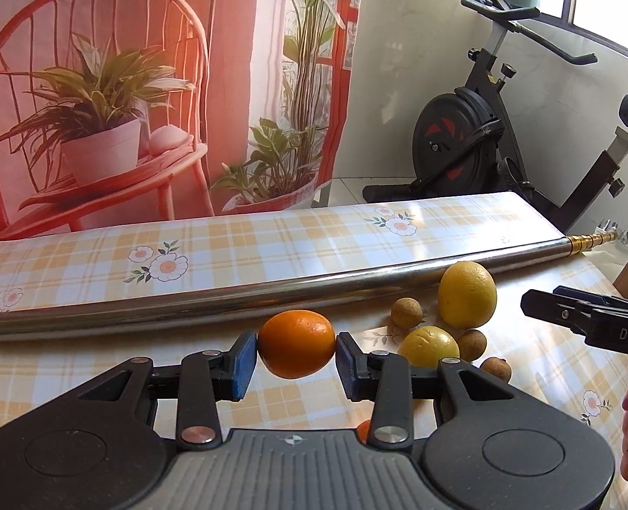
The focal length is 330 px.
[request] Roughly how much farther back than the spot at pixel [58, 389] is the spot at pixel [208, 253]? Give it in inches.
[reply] About 5.5 in
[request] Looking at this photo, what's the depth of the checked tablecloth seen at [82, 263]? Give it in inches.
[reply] About 10.8 in
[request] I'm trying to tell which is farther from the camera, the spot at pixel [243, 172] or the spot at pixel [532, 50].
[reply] The spot at pixel [532, 50]
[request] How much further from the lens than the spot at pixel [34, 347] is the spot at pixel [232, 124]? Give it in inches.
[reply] About 17.3 in
